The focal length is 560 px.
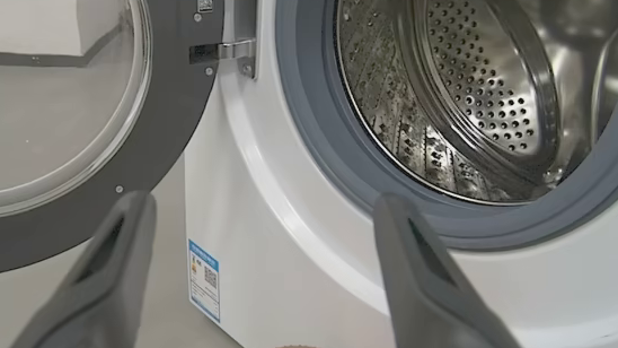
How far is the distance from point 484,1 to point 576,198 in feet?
1.322

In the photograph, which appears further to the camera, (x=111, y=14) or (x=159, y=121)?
(x=159, y=121)

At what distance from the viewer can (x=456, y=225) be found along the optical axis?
1.573 feet

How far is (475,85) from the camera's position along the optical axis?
0.777 meters

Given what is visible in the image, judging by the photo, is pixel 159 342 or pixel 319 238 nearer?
pixel 319 238

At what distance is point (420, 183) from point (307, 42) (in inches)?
7.12

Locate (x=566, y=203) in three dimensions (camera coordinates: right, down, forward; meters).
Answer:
(0.181, 0.020, 0.412)

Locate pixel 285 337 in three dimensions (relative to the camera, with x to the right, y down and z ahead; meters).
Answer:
(-0.028, 0.188, 0.661)

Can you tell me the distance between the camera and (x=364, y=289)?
0.560 m

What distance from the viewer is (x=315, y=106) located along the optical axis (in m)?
0.559

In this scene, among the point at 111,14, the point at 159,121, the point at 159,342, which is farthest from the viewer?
the point at 159,342

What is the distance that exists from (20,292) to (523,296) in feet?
2.295

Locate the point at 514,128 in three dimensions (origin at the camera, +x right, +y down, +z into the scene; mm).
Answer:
(280, -64, 781)

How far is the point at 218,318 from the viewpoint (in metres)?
0.754

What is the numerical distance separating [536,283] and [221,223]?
363mm

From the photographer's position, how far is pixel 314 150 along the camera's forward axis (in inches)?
22.11

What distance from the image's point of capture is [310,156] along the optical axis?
0.572m

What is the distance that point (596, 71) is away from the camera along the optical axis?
0.699 m

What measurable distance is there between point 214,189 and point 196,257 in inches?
4.84

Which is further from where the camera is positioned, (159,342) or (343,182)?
(159,342)

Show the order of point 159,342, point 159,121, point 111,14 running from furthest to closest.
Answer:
point 159,342 > point 159,121 > point 111,14

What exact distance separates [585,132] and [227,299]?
1.633 ft

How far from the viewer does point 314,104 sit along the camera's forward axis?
1.836 ft
